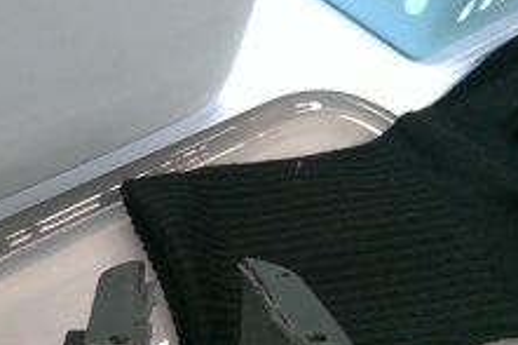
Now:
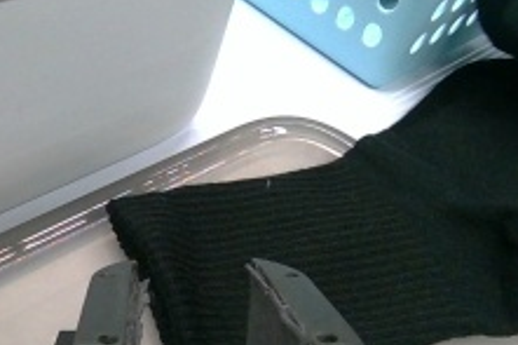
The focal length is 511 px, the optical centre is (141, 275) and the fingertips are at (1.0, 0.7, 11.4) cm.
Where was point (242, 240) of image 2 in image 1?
[268, 227]
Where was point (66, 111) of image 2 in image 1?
[82, 82]
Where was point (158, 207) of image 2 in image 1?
[176, 189]
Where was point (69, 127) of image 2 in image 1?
[85, 101]
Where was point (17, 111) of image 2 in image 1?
[29, 81]
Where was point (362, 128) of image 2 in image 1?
[403, 104]
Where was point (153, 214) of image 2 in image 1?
[171, 197]
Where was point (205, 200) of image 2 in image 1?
[227, 183]
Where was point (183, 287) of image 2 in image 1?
[203, 278]
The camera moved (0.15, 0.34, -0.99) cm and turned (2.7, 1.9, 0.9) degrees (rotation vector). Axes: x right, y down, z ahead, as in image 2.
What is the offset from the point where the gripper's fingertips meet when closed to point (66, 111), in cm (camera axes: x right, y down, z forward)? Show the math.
In image 1: (82, 82)
Lens distortion: small
Without the rotation = (82, 82) rotated by (-2.7, -1.9, -0.9) degrees = (63, 109)
Parallax in x = 63 - 66 = -3 px, too small to triangulate
Depth by eye ≈ 15.1 cm
Right of the camera = (x - centre x) · depth / focal length = (66 - 141) · 15.1 / 511 = -2.2 cm
Down from the camera = (y - centre y) · depth / focal length = (111 - 275) · 15.1 / 511 = -4.8 cm
Offset = (right, down, depth) - fingertips = (-2.2, -4.8, 15.1) - (1.0, 0.7, 11.4) = (-3.2, -5.5, 3.7) cm
Between the fingers? no
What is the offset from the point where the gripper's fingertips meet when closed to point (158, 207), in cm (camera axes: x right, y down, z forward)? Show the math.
In image 1: (176, 189)
Lens distortion: small
Without the rotation = (176, 189) rotated by (-2.7, -1.9, -0.9) degrees = (158, 213)
Parallax in y = 213 - 207 = 6 px, too small to triangulate
Depth by eye ≈ 16.4 cm
Right of the camera = (x - centre x) · depth / focal length = (158 - 141) · 16.4 / 511 = 0.5 cm
Down from the camera = (y - centre y) · depth / focal length = (207 - 275) · 16.4 / 511 = -2.2 cm
Offset = (right, down, depth) - fingertips = (0.5, -2.2, 16.4) - (1.0, 0.7, 11.4) = (-0.5, -2.9, 5.0) cm
Between the fingers? no
